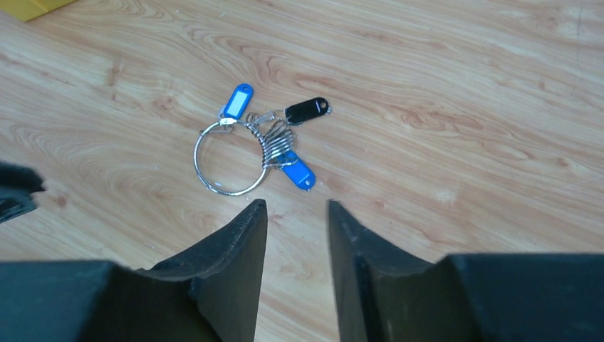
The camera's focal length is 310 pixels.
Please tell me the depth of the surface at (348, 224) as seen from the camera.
about 106 mm
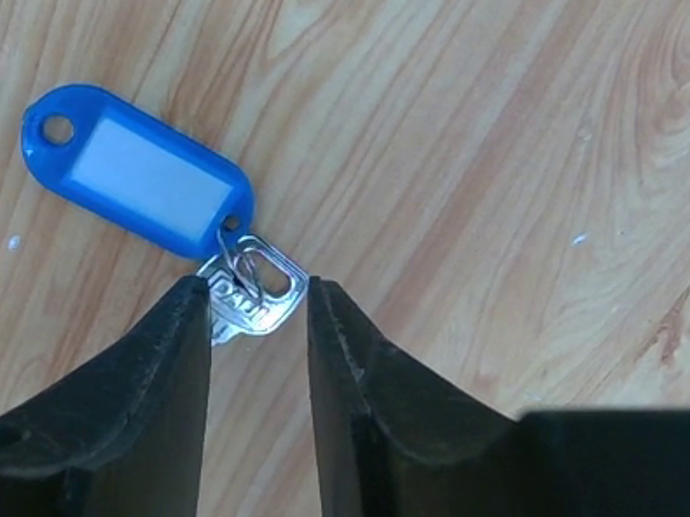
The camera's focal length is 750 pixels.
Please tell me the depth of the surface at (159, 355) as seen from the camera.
about 102 mm
